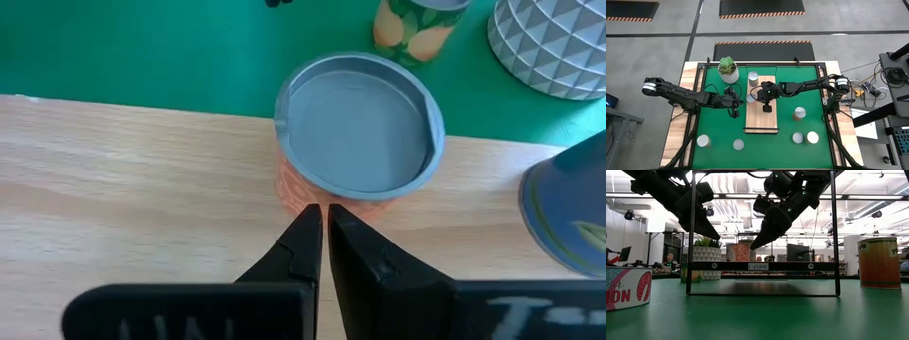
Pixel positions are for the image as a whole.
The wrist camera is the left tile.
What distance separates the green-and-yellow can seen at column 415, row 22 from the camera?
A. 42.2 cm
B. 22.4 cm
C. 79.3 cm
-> B.
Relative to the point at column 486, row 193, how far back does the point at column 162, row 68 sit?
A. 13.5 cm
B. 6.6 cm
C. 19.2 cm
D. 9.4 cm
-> B.
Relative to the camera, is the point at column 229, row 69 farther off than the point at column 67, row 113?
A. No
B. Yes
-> B.
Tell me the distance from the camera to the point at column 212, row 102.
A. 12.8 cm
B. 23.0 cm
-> B.
